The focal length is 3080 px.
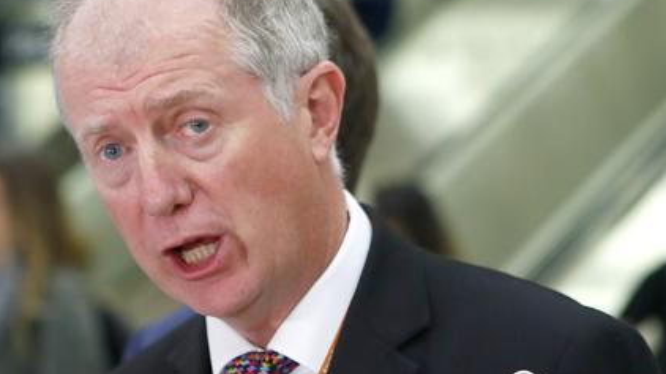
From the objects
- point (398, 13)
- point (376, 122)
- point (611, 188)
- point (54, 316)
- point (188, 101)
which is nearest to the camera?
point (188, 101)

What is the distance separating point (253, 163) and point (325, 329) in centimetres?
29

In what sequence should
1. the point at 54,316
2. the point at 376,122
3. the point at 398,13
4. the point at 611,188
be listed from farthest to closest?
the point at 398,13
the point at 611,188
the point at 54,316
the point at 376,122

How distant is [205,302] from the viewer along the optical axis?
3.33 meters

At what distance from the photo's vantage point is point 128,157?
10.9 feet

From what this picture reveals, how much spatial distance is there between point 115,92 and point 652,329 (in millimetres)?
11968

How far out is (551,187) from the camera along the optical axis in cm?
1906

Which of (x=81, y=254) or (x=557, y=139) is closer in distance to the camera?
(x=81, y=254)

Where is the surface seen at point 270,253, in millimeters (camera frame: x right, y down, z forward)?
(-67, 71, 3323)

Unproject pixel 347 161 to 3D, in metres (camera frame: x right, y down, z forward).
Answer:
(0.02, -0.04, 4.53)

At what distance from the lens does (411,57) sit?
22417mm

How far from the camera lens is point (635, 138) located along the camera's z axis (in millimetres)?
18970

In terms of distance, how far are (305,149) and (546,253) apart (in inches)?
559

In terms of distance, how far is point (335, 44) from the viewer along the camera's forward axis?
175 inches

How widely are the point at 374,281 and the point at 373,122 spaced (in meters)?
1.11

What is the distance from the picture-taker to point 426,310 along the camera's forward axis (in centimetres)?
346

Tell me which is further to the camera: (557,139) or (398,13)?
(398,13)

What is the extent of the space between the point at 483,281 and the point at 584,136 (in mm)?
15859

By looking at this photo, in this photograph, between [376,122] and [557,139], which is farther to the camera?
[557,139]

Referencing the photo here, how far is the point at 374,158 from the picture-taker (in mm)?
20537

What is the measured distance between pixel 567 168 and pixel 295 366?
15689 millimetres

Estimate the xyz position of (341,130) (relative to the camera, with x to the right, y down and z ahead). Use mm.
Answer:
(13, -82, 4467)

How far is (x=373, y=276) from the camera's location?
11.6 ft
